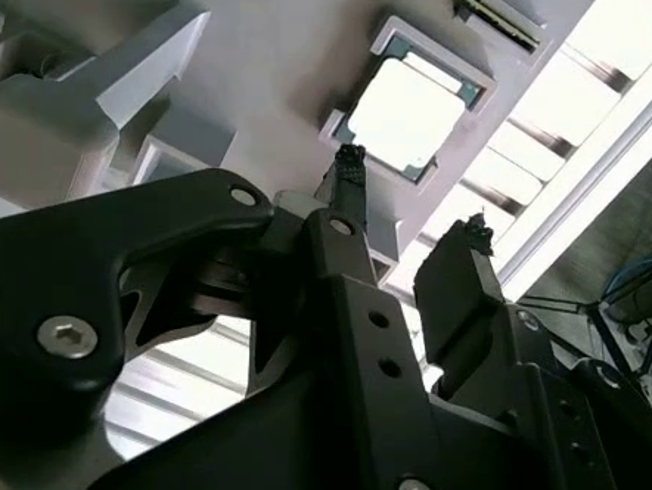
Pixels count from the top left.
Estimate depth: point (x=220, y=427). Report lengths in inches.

About 2.7 in.

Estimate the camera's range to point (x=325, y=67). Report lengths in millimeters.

I'd say 270 mm.

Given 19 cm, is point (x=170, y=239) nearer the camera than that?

Yes

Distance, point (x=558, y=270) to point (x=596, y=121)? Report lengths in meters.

I get 1.152 m.

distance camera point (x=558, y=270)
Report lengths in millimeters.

I'd say 1352 mm.

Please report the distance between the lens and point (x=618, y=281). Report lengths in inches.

It's roughly 52.6 in from the lens.

